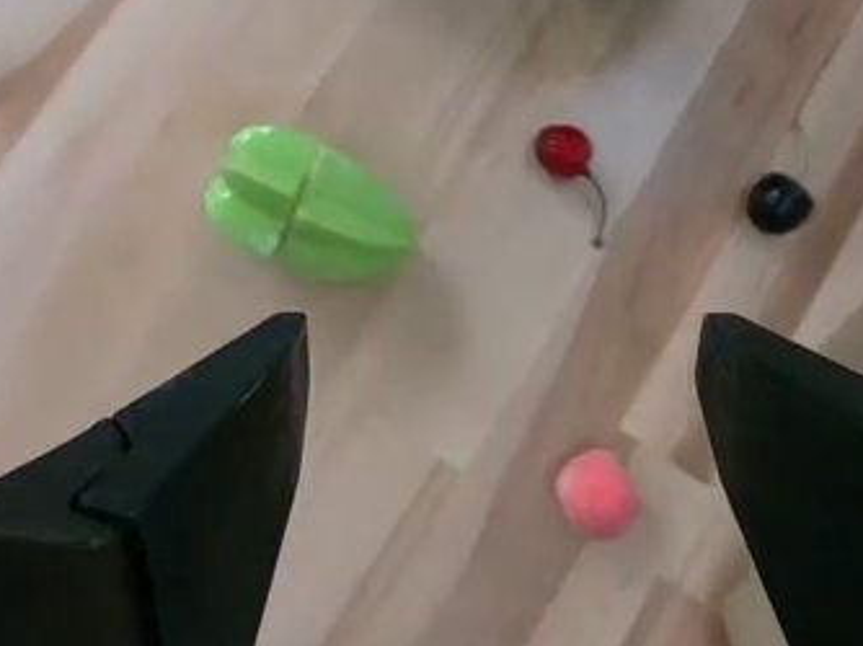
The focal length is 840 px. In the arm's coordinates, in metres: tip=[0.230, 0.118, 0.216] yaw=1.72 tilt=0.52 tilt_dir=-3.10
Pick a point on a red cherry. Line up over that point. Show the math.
Red cherry: pixel (561, 148)
Going straight down, the gripper lands at: (436, 355)
Gap right in the picture ≈ 0.050 m
Gap up in the picture ≈ 0.084 m
Picture right, in the arm's axes = (cos(yaw), sin(yaw)) = (cos(1.72), sin(1.72)) = (-0.149, 0.989)
Picture up, in the arm's axes = (-sin(yaw), cos(yaw)) = (-0.989, -0.149)
Move = gap right × picture right + gap up × picture up = 0.050 × (-0.149, 0.989) + 0.084 × (-0.989, -0.149) = (-0.091, 0.037) m
Goal = tip + move = (0.230, 0.118) + (-0.091, 0.037) = (0.139, 0.155) m
Distance to move = √((-0.091)² + 0.037²) = 0.098 m
Lined up before the move (within 0.02 m)? 0.098 ≥ 0.02, so no
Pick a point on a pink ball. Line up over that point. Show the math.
Pink ball: pixel (598, 492)
Going straight down, the gripper lands at: (436, 355)
Gap right in the picture ≈ 0.060 m
Gap up in the picture ≈ -0.051 m
Picture right, in the arm's axes = (cos(yaw), sin(yaw)) = (cos(1.72), sin(1.72)) = (-0.149, 0.989)
Picture up, in the arm's axes = (-sin(yaw), cos(yaw)) = (-0.989, -0.149)
Move = gap right × picture right + gap up × picture up = 0.060 × (-0.149, 0.989) + (-0.051) × (-0.989, -0.149) = (0.041, 0.067) m
Goal = tip + move = (0.230, 0.118) + (0.041, 0.067) = (0.271, 0.185) m
Distance to move = √(0.041² + 0.067²) = 0.079 m
Lined up before the move (within 0.02 m)? 0.079 ≥ 0.02, so no
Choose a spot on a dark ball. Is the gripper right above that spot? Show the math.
Dark ball: pixel (781, 202)
Going straight down, the gripper lands at: (436, 355)
Gap right in the picture ≈ 0.141 m
Gap up in the picture ≈ 0.062 m
Picture right, in the arm's axes = (cos(yaw), sin(yaw)) = (cos(1.72), sin(1.72)) = (-0.149, 0.989)
Picture up, in the arm's axes = (-sin(yaw), cos(yaw)) = (-0.989, -0.149)
Move = gap right × picture right + gap up × picture up = 0.141 × (-0.149, 0.989) + 0.062 × (-0.989, -0.149) = (-0.082, 0.130) m
Goal = tip + move = (0.230, 0.118) + (-0.082, 0.130) = (0.148, 0.248) m
Distance to move = √((-0.082)² + 0.130²) = 0.154 m
Lined up (within 0.02 m)? 0.154 ≥ 0.02, so no
